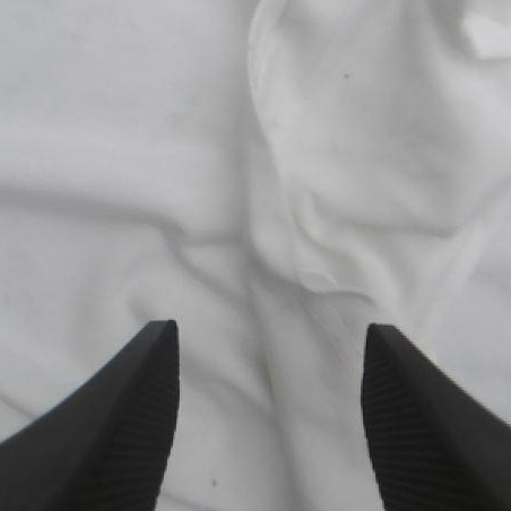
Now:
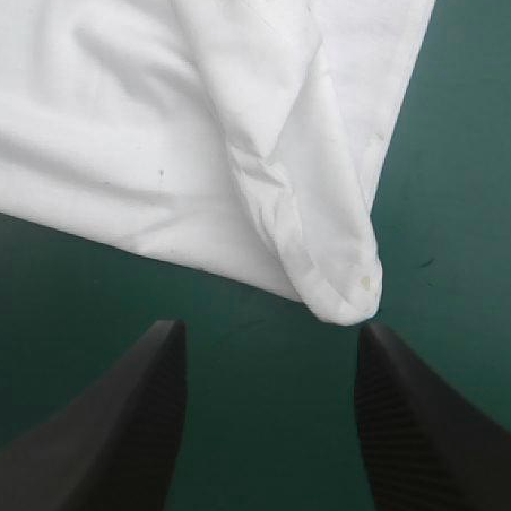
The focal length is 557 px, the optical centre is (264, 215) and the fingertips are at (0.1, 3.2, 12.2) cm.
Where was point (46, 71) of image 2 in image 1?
[91, 339]
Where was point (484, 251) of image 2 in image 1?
out of view
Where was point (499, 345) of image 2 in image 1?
out of view
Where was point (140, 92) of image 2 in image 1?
[201, 387]
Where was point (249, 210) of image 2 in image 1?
out of view
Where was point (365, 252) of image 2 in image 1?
out of view
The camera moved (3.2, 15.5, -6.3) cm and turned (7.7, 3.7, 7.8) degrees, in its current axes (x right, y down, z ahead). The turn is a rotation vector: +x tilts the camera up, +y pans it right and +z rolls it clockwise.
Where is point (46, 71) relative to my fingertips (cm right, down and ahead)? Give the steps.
In image 1: (91, 339)
Lens distortion: small
With the camera's turn undone = (91, 339) rotated by (-7.7, -3.7, -7.8) degrees = (67, 451)
Parallax in y = 451 − 71 = 380 px
Pixels from centre = 451 − 215 = 236 px
Depth = (focal length × move down − pixels from centre × move ahead) ÷ parallax = (557 × 15.5 − 236 × (-6.3)) ÷ 380 = (8633.5 − (-1486.8)) ÷ 380 = 10120.3 ÷ 380 = 26.6 cm
Right of the camera = (x − centre x) × depth ÷ focal length = (46 − 264) × 26.6 ÷ 557 = -10.4 cm
Down from the camera = (y − centre y) × depth ÷ focal length = (71 − 215) × 26.6 ÷ 557 = -6.9 cm
From the fingertips = (right, down, depth) − fingertips = (-10.4, -6.9, 26.6) − (0.1, 3.2, 12.2) = (-10.5, -10.1, 14.4) cm
Would the fingertips close on that exact spot? no
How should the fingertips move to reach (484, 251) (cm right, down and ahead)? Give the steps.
In image 1: out of view, so can't triangulate
Estimated depth ≈ 25.2 cm
Right of the camera = (x − centre x) × depth ÷ focal length = (484 − 264) × 25.2 ÷ 557 = 10.0 cm
Down from the camera = (y − centre y) × depth ÷ focal length = (251 − 215) × 25.2 ÷ 557 = 1.6 cm
From the fingertips = (right, down, depth) − fingertips = (10.0, 1.6, 25.2) − (0.1, 3.2, 12.2) = (9.9, -1.6, 13.0) cm
Would the fingertips close on that exact spot? no
